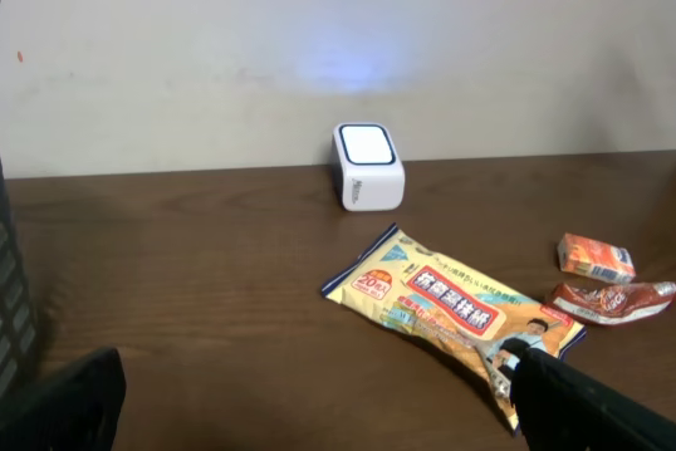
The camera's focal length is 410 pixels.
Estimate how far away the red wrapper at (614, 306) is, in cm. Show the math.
Actual span ~ 4.1 cm
Opposite edges: (614, 286), (614, 325)
Span in the image = 325 - 286 = 39 px
Distance from the camera = focal length * actual span / span in the image = 410 * 4.1 / 39 = 43.1 cm
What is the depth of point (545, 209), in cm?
62.3
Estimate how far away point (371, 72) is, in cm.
62.2
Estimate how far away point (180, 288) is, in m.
0.42
